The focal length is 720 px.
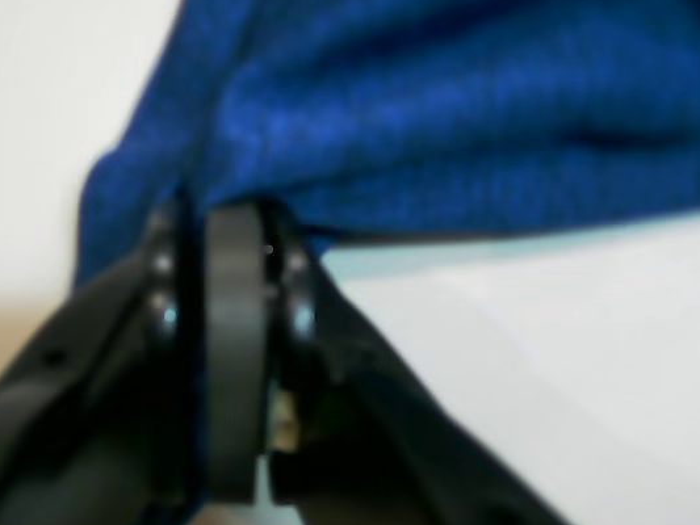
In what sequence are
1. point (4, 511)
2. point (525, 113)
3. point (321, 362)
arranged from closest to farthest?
point (4, 511), point (321, 362), point (525, 113)

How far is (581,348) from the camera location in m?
0.122

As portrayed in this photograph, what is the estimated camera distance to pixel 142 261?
98mm

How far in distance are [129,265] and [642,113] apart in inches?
3.04

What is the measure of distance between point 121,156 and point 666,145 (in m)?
0.088

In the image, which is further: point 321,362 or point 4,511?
point 321,362

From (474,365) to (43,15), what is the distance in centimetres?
11.4

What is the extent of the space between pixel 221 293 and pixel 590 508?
7.0cm

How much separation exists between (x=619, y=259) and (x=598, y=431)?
0.027 m

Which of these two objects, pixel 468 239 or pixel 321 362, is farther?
pixel 468 239

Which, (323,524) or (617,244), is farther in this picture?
(617,244)

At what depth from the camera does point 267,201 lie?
0.375 feet

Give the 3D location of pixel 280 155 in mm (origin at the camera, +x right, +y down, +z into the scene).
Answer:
(-12, -17, 114)

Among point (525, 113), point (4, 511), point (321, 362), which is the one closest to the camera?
point (4, 511)

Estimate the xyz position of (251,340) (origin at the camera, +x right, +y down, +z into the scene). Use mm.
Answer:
(-13, 10, 93)

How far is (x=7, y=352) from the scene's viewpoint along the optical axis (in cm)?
14.4

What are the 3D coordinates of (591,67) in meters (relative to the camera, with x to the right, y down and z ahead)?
(0.034, -0.028, 0.112)

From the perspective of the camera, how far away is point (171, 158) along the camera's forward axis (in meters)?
0.126

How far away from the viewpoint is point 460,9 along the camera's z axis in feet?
0.383

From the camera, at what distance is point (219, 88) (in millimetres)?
125

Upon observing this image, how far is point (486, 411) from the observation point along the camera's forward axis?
12.4 cm

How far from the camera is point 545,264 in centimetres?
12.3
